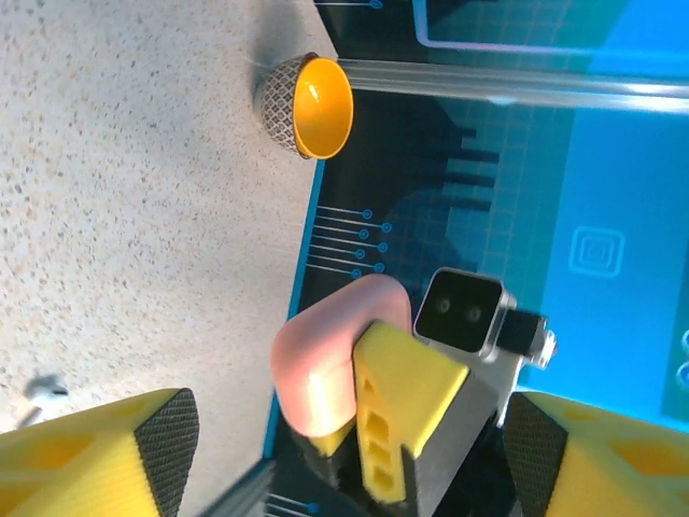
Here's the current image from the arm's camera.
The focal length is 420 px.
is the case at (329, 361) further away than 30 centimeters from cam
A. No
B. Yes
A
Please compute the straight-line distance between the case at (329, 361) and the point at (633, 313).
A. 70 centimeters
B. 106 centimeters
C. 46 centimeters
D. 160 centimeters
A
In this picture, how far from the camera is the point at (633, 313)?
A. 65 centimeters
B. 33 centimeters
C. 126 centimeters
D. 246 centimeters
A
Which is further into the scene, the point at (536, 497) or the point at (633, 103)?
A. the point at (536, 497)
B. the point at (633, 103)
B
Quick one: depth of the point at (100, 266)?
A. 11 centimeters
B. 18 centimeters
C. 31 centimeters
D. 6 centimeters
C
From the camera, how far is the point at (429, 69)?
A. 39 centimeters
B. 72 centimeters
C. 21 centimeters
B
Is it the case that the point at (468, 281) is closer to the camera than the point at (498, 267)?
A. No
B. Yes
B
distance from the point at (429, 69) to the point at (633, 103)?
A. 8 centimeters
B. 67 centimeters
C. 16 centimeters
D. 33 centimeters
D
